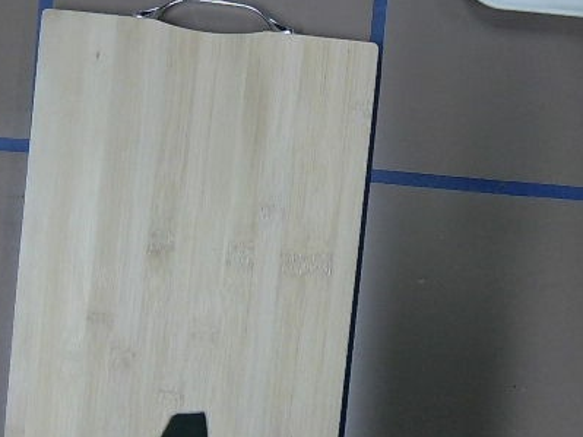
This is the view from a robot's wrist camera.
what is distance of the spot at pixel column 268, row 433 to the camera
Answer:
I'd say 509 mm.
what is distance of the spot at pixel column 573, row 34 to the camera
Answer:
I'd say 469 mm.
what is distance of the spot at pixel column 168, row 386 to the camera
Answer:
I'd say 513 mm.
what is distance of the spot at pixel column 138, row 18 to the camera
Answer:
I'd say 494 mm.
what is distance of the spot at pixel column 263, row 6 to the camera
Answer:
I'd say 490 mm.
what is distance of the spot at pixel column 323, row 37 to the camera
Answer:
I'd say 482 mm.
